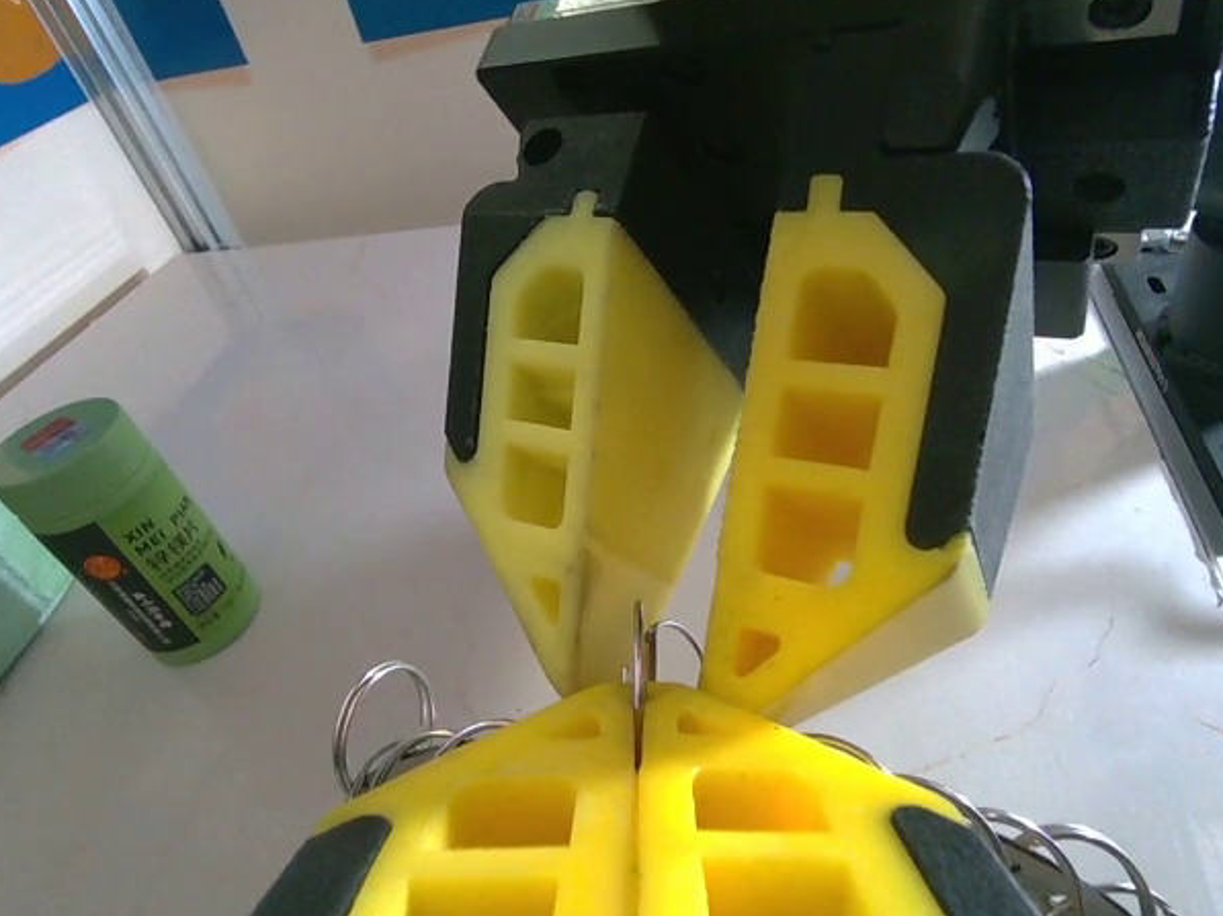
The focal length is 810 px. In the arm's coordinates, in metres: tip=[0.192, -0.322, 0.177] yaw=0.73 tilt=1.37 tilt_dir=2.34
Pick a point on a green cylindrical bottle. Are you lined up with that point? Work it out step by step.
Green cylindrical bottle: pixel (87, 482)
Where the gripper would land, going straight down: below the image
Gap right in the image ≈ -0.211 m
Gap up in the image ≈ 0.160 m
Image right, in the arm's axes = (cos(yaw), sin(yaw)) = (cos(0.73), sin(0.73)) = (0.745, 0.667)
Image up, in the arm's axes = (-sin(yaw), cos(yaw)) = (-0.667, 0.745)
Move = gap right × image right + gap up × image up = -0.211 × (0.745, 0.667) + 0.160 × (-0.667, 0.745) = (-0.264, -0.022) m
Target = tip + move = (0.192, -0.322) + (-0.264, -0.022) = (-0.072, -0.344) m
Distance to move = √((-0.264)² + (-0.022)²) = 0.265 m
Lined up (within 0.02 m)? 0.265 ≥ 0.02, so no
